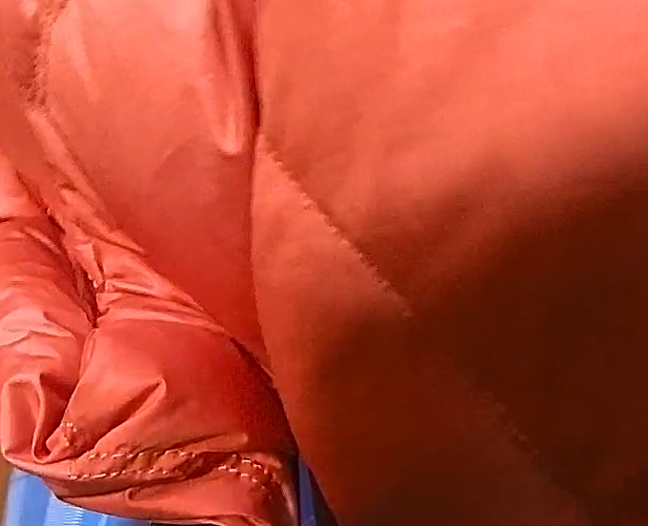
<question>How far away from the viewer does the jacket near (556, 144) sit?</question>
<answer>4.1 centimetres</answer>
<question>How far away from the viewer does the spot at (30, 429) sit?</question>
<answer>8.1 centimetres</answer>
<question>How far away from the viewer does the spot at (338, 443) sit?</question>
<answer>6.8 centimetres</answer>
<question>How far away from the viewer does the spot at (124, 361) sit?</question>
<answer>8.3 centimetres</answer>
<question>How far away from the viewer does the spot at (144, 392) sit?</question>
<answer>8.1 centimetres</answer>
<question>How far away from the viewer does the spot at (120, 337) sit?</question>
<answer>8.5 centimetres</answer>
